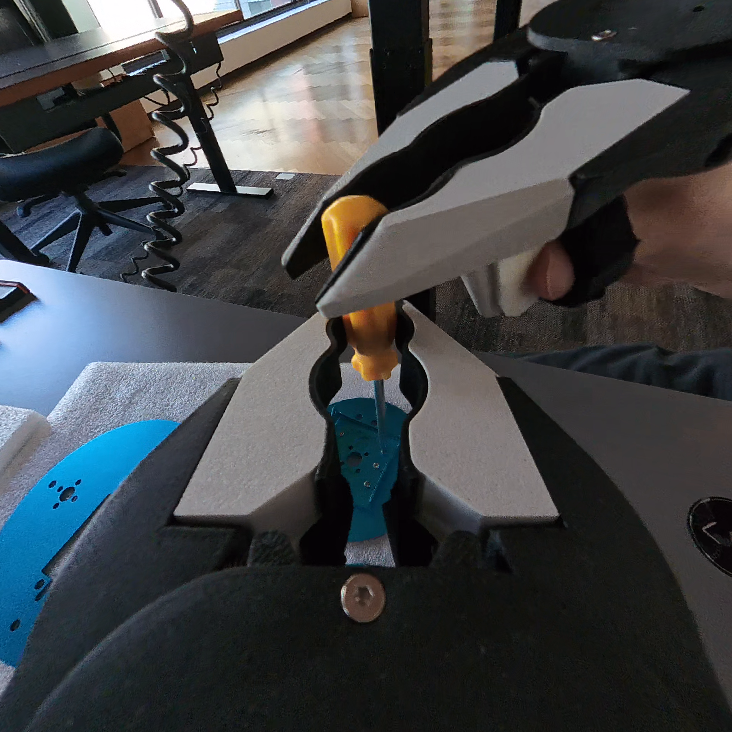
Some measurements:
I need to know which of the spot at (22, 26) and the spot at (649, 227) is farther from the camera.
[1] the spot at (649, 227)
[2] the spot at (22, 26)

[2]

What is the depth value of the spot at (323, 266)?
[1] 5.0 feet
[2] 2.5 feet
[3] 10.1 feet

[1]

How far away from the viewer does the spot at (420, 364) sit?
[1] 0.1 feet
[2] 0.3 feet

[2]

